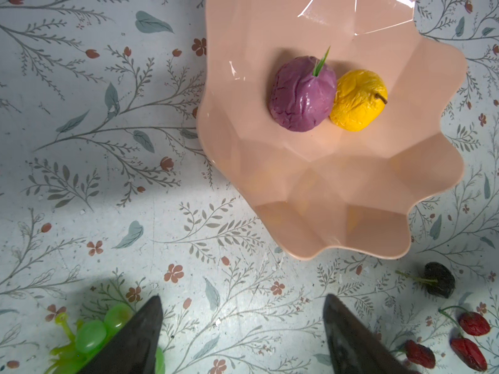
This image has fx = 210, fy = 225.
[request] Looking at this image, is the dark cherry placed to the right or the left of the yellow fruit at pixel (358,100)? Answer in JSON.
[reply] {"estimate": "right"}
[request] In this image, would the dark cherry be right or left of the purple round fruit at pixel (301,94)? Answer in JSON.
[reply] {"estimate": "right"}
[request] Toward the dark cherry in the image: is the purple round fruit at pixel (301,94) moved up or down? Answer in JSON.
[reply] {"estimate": "down"}
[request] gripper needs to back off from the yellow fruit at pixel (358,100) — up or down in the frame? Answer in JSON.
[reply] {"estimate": "down"}
